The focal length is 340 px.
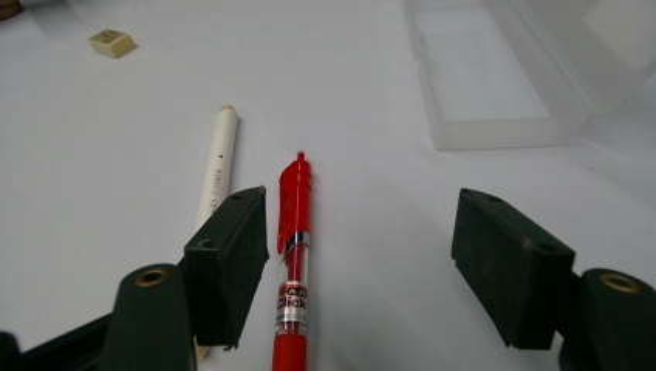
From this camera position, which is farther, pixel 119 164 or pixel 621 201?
pixel 119 164

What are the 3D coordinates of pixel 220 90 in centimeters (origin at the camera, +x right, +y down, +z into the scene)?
(-7.7, -6.9, 24.3)

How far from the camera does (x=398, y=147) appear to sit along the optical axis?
0.186 metres

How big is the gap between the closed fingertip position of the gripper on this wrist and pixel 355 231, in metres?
0.044

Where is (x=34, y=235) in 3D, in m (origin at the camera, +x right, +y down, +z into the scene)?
(-0.152, 0.026, 0.173)

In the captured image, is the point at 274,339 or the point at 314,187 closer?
the point at 274,339

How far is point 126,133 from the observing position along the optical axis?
0.729ft

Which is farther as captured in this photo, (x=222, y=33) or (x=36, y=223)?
(x=222, y=33)

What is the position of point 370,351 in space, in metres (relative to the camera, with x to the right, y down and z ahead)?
(0.015, 0.059, 0.120)

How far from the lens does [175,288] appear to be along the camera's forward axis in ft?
0.205

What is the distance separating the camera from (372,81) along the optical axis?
0.755 feet

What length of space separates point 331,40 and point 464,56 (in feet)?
0.341

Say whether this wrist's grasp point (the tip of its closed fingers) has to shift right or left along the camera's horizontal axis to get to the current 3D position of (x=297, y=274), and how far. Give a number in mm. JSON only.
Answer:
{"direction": "left", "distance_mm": 21}

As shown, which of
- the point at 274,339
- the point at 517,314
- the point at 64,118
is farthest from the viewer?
the point at 64,118

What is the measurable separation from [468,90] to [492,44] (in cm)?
6.2

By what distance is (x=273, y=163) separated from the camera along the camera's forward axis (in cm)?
18.8

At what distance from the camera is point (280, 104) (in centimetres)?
22.3

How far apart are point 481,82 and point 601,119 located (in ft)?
0.221

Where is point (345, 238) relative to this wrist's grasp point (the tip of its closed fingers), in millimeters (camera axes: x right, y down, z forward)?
(-1, 18, 39)

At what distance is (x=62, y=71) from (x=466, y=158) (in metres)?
0.334

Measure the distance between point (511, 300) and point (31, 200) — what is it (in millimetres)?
240

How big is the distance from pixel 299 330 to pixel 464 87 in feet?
0.584

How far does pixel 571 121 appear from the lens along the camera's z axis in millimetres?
163

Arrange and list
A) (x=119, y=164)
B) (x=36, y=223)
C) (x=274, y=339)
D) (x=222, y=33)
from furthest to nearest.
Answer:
(x=222, y=33), (x=119, y=164), (x=36, y=223), (x=274, y=339)

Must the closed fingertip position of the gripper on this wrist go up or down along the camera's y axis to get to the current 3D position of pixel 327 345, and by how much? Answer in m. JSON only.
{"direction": "down", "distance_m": 0.052}

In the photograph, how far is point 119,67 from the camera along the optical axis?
0.932ft

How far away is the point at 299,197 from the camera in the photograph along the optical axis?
6.22 inches
